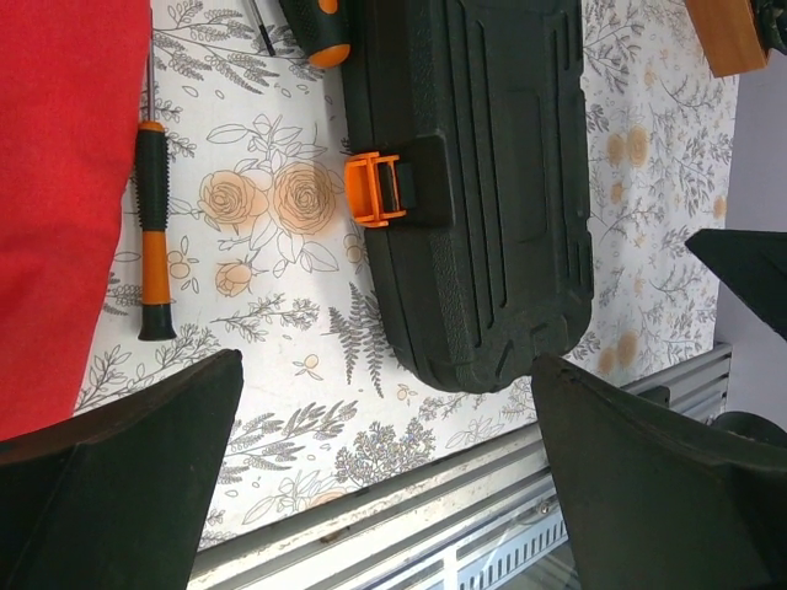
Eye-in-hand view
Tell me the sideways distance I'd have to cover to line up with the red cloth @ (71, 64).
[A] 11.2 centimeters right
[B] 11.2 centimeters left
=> [B] 11.2 centimeters left
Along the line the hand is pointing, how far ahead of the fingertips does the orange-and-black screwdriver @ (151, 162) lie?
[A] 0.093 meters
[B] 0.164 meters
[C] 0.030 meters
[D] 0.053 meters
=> [A] 0.093 meters
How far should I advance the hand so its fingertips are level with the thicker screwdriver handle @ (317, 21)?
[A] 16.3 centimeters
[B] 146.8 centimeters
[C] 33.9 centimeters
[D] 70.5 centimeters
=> [A] 16.3 centimeters
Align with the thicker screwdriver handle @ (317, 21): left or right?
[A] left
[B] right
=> [A] left
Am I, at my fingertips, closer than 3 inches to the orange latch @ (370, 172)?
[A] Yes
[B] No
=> [B] No
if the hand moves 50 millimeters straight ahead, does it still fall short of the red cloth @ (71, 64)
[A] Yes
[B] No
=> [A] Yes
